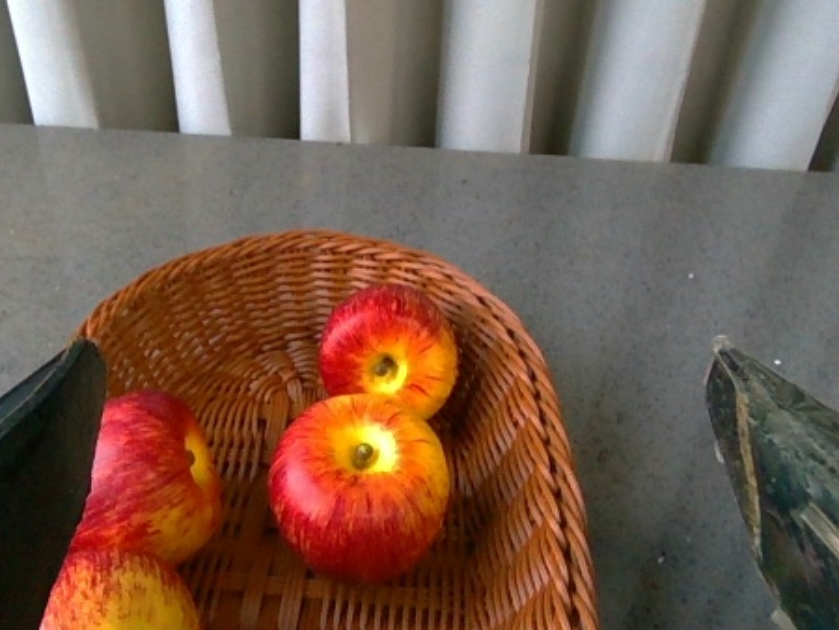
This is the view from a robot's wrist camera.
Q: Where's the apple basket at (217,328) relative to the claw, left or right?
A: I'd say left.
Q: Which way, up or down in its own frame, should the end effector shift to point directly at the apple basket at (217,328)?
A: It's down in the gripper's frame.
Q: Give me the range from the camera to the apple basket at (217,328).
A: About 425 mm.
